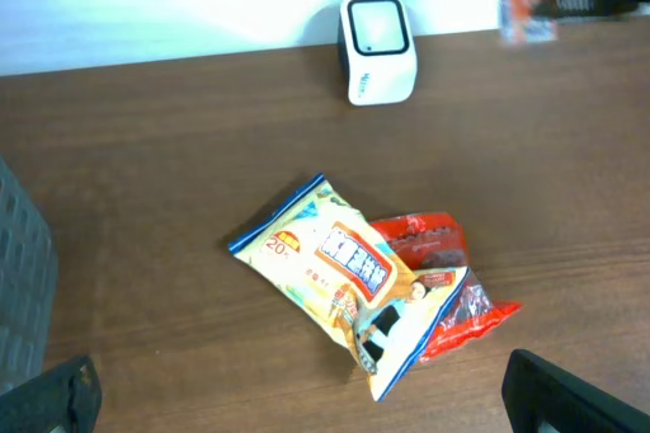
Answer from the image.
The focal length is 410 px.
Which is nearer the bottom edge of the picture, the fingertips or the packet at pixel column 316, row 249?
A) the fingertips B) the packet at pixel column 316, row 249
A
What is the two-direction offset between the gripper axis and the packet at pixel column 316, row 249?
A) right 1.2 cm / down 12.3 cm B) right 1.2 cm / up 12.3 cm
A
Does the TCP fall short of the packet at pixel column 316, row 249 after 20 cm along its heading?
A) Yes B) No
A
